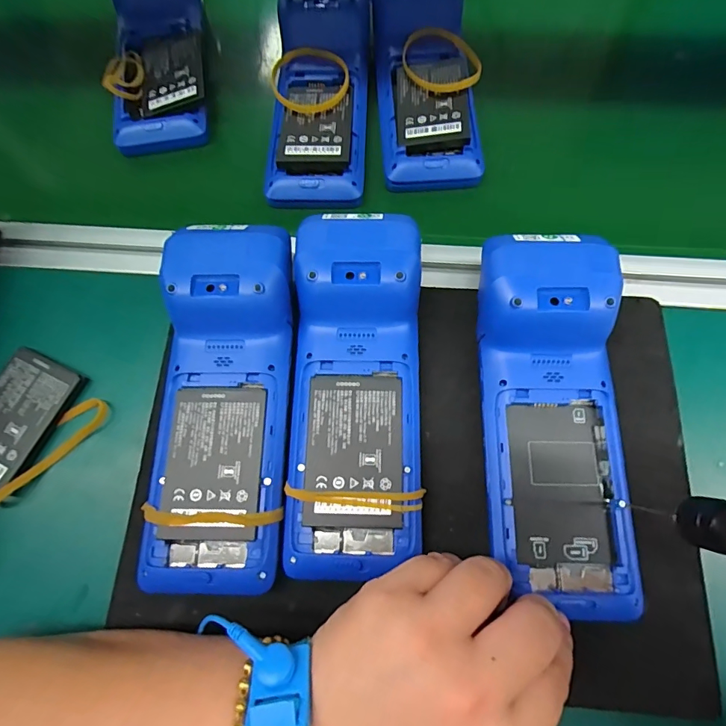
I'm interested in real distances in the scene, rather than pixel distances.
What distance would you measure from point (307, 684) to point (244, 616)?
82 millimetres

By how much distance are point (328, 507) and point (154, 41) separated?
0.45m

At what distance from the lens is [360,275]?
0.27 meters

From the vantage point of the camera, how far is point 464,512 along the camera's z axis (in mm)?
271

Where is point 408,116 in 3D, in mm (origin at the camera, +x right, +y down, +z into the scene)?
(38, -204, 354)

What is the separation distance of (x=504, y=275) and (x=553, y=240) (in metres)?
0.04

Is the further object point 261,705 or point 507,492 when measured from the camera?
point 507,492

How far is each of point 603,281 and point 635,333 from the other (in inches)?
2.84

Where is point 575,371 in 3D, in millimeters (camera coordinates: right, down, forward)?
(131, 5, 267)

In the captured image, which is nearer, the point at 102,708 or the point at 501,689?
the point at 501,689

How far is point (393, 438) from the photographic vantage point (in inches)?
10.38

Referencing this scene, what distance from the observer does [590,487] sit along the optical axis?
26.0cm

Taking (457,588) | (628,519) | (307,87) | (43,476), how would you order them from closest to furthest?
(457,588), (628,519), (43,476), (307,87)

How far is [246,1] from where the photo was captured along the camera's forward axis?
0.56 metres

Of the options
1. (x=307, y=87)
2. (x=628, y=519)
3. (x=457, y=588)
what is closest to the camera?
(x=457, y=588)

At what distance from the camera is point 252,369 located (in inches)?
11.01

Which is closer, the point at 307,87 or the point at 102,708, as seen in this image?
the point at 102,708

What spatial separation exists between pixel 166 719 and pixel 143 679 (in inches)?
1.04

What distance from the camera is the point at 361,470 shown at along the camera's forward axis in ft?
0.84

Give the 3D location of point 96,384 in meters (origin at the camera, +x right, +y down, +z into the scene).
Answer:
(-0.195, 0.016, 0.318)

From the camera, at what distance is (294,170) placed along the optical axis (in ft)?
1.17

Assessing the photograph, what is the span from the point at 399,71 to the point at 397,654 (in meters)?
0.42

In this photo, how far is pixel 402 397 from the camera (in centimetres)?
27.2
